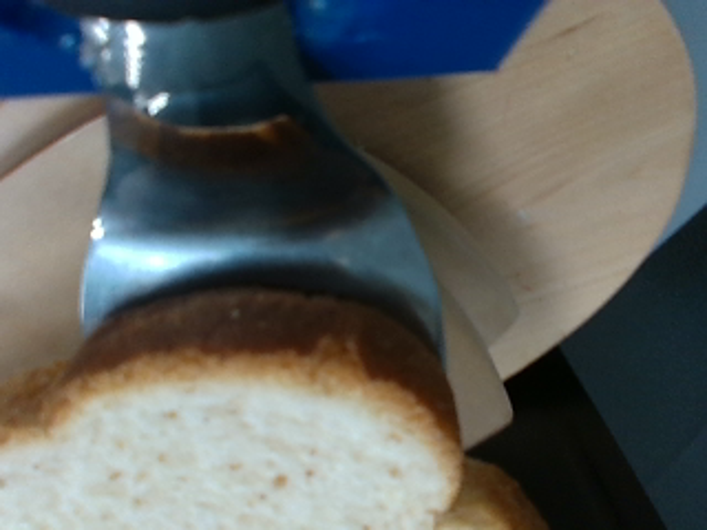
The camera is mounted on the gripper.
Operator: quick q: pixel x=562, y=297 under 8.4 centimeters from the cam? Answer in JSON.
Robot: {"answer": false}
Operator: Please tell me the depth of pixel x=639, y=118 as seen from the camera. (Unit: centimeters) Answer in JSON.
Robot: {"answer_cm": 13.0}
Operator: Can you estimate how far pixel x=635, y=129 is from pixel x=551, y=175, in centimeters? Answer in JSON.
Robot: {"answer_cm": 1.8}
